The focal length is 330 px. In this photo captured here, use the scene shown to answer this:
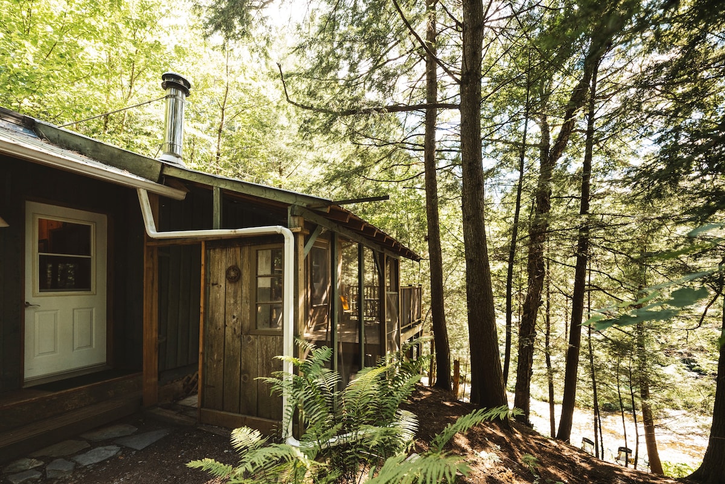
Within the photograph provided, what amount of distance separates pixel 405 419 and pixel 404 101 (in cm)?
686

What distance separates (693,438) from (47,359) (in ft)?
57.9

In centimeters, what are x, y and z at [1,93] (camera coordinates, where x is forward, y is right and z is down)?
(621, -670, -275)

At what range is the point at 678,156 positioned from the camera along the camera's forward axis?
341 centimetres

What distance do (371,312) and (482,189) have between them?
481cm

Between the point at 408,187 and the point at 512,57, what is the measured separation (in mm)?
3768

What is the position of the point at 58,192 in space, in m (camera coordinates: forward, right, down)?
(4.04, -3.67, -0.60)

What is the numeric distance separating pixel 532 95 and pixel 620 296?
540 centimetres

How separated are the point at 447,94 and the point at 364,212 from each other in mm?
3660

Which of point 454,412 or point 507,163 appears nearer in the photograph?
point 454,412

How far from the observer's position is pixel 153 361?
4418mm

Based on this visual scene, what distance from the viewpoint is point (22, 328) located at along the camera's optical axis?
3.65 meters

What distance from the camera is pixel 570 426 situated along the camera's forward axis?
7570mm

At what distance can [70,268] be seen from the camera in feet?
13.8

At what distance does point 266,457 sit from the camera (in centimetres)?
238

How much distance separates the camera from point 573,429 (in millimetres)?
13898

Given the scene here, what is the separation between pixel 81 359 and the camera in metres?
4.24

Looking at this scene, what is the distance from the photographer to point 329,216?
3.85 metres

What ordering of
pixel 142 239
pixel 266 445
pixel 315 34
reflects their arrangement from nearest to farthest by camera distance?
pixel 266 445 < pixel 142 239 < pixel 315 34

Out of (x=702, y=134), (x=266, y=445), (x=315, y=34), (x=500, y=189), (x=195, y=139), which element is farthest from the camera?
(x=195, y=139)

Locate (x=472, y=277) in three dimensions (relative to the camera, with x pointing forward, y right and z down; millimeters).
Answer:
(4883, 1599, 524)

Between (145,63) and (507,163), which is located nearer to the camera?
(507,163)
